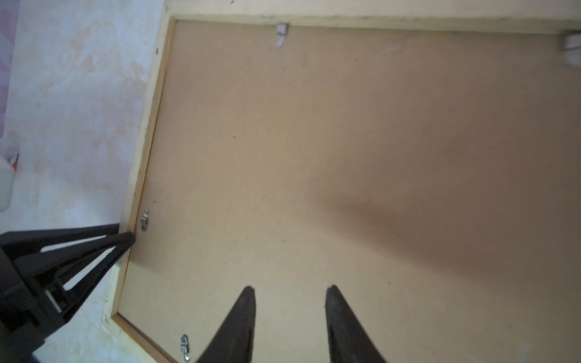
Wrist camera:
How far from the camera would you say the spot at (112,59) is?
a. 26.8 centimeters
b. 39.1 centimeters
a
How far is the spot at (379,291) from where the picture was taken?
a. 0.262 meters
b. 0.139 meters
b
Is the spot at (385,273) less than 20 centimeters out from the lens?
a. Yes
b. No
a
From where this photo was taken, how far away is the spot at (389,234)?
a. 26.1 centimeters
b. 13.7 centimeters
b
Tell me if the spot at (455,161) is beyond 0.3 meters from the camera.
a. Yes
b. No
b
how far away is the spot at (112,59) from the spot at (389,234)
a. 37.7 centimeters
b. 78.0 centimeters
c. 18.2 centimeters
a
